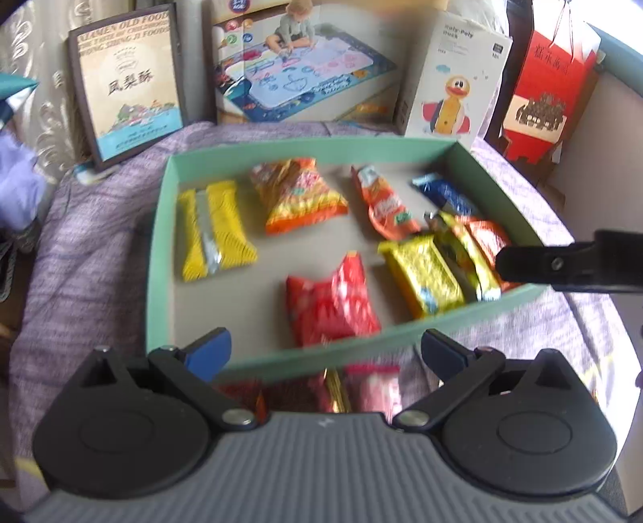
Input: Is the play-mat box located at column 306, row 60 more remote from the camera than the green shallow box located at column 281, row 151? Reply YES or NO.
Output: YES
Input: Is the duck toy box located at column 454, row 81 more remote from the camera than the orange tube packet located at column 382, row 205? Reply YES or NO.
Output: YES
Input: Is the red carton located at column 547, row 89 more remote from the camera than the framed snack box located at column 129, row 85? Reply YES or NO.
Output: YES
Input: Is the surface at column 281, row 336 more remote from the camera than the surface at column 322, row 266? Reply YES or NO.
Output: NO
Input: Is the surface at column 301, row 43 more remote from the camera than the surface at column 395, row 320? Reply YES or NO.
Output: YES
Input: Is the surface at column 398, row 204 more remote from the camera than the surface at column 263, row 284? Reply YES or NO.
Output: YES
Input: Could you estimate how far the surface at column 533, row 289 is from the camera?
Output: 23.4 cm
